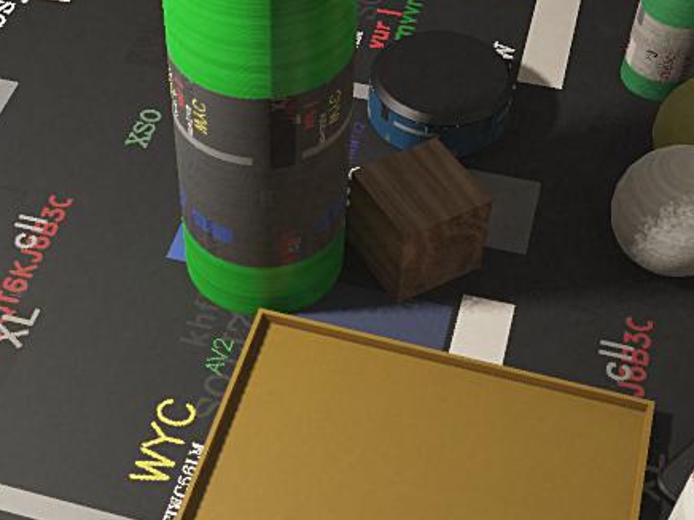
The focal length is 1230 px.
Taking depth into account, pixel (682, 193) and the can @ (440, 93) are 6.2 in apart.
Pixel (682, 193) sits 25.3 in from the camera.
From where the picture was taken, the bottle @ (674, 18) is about 29.2 in away.
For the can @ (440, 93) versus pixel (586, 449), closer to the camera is pixel (586, 449).
